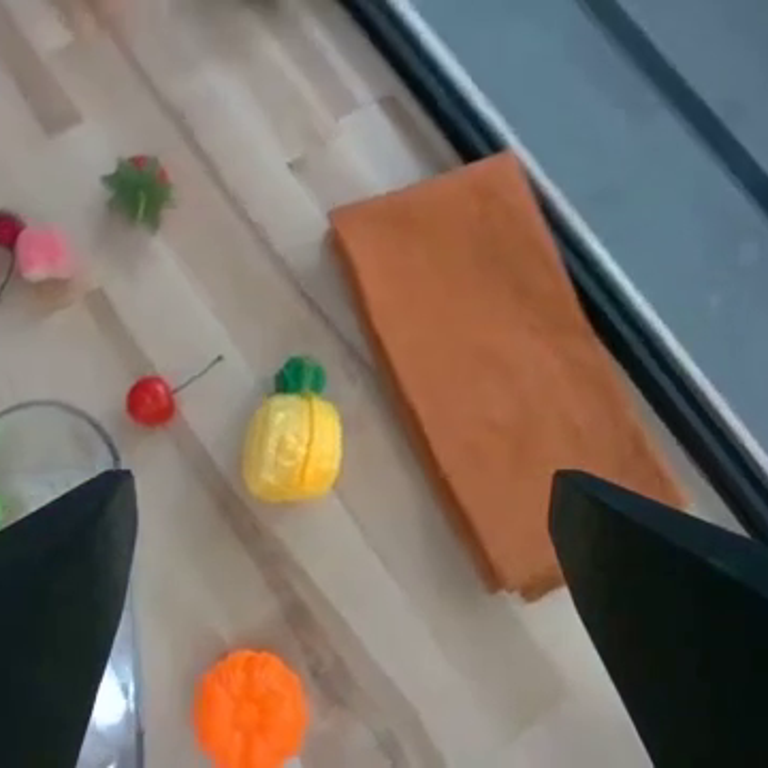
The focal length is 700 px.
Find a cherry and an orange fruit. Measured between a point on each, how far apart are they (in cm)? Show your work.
Cherry: pixel (152, 397), depth ≈ 35.3 cm
Orange fruit: pixel (250, 713), depth ≈ 30.5 cm
Offset in the image plane ≈ 14.8 cm
Depth offset = 35.3 − 30.5 = 4.8 cm
Total distance = √(offset in the image plane² + depth offset²) = √(14.8² + 4.8²) = 15.6 cm
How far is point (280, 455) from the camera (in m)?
0.329
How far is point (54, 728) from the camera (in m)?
0.077
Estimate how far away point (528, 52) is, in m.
1.549
